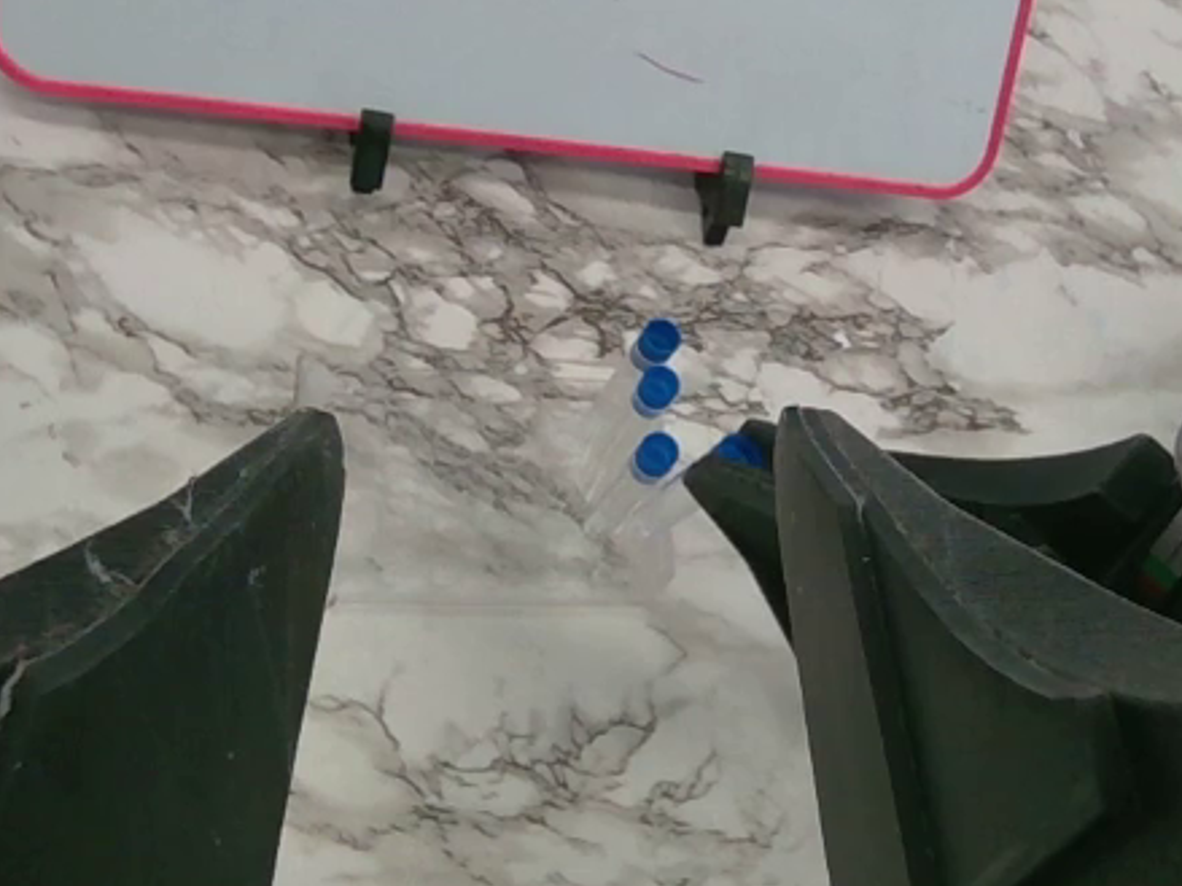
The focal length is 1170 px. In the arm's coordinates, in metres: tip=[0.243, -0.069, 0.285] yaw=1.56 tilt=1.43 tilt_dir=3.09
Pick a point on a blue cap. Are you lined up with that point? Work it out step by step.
Blue cap: at (655, 451)
Spot straight below the gripper: (370, 777)
Offset right in the image ≈ 0.071 m
Offset up in the image ≈ 0.086 m
Image right, in the arm's axes = (cos(yaw), sin(yaw)) = (cos(1.56), sin(1.56)) = (0.011, 1.000)
Image up, in the arm's axes = (-sin(yaw), cos(yaw)) = (-1.000, 0.011)
Move = offset right * image right + offset up * image up = 0.071 * (0.011, 1.000) + 0.086 * (-1.000, 0.011) = (-0.085, 0.072) m
Goal = tip + move = (0.243, -0.069) + (-0.085, 0.072) = (0.158, 0.003) m
Length of the move = sqrt((-0.085)^2 + 0.072^2) = 0.111 m
Lined up (within 0.02 m)? 0.111 >= 0.02, so no
